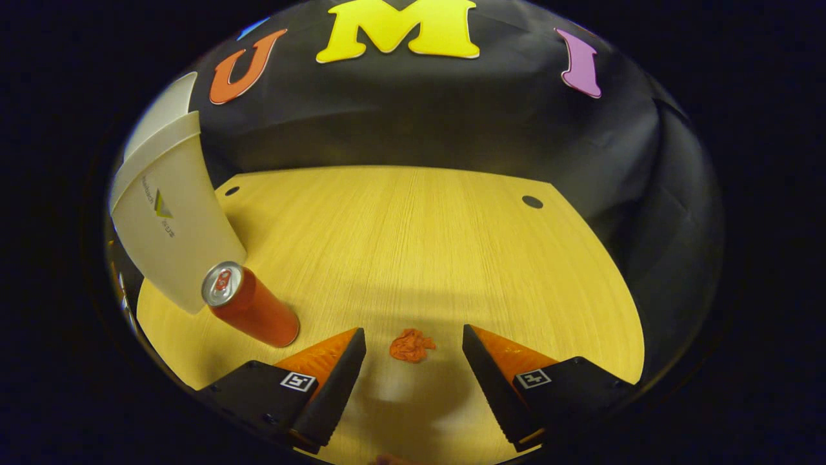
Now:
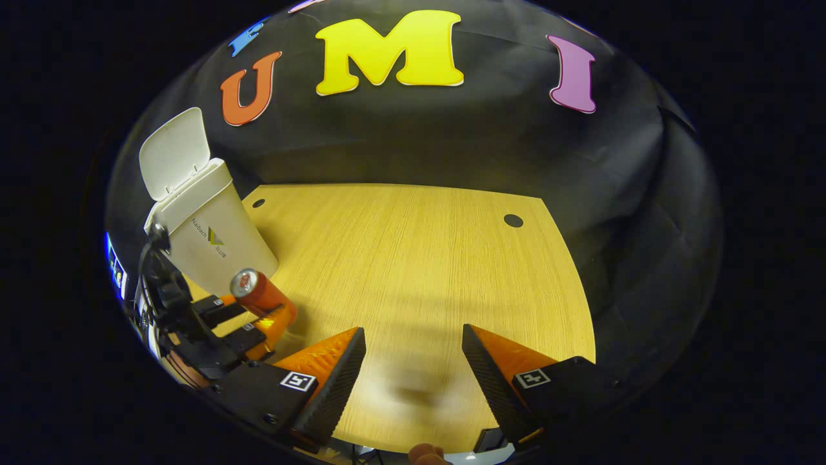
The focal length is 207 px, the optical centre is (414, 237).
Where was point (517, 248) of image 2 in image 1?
[542, 230]
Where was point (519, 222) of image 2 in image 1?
[538, 203]
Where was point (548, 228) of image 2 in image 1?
[567, 211]
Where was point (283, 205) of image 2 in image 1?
[259, 190]
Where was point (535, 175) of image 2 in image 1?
[546, 157]
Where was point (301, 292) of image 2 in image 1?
[274, 291]
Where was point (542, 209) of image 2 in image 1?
[555, 193]
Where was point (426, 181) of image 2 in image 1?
[429, 162]
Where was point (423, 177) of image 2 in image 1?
[427, 157]
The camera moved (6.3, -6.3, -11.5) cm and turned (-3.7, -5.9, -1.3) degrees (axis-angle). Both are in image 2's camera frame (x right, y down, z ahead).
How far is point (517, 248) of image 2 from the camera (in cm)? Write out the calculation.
Match in image 1: (542, 230)
Lens distortion: too large to triangulate
Depth by eye: about 45.6 cm
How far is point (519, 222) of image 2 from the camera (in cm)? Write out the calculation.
Match in image 1: (538, 203)
Lens distortion: too large to triangulate
Depth by eye: about 52.1 cm
